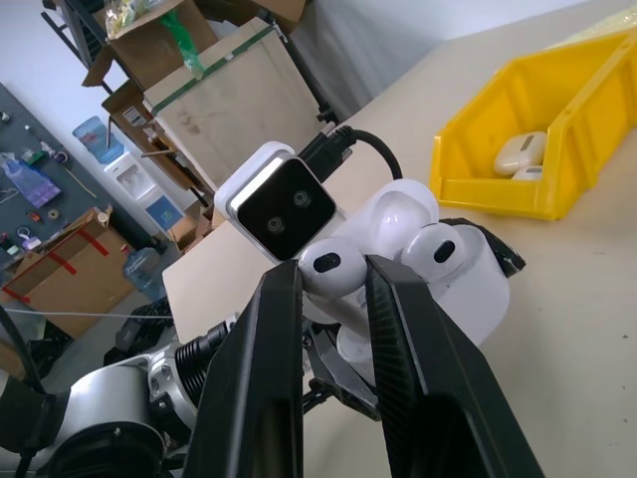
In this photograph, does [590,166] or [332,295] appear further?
[590,166]

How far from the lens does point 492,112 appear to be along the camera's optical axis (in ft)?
1.285

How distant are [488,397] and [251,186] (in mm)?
141

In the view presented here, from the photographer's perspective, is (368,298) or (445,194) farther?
(445,194)

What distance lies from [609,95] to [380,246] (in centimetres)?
29.7

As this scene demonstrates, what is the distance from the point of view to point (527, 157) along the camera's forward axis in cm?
35.5

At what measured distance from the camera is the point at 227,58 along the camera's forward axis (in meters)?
1.054

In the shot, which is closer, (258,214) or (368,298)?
(368,298)

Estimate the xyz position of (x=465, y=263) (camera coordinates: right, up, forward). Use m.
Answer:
(0.051, -0.008, 0.131)

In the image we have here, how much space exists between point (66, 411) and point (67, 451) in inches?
1.06

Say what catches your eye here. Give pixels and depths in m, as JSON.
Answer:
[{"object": "earbuds", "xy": [332, 265], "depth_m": 0.098}]

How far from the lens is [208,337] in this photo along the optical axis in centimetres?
27.4

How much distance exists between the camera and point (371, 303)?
9.0cm

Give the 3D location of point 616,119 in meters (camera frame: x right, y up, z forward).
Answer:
(0.245, 0.097, 0.315)

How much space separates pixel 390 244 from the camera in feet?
0.409

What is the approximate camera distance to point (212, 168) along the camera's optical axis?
110.5 centimetres

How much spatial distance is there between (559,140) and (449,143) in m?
0.103

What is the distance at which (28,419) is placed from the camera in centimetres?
21.4
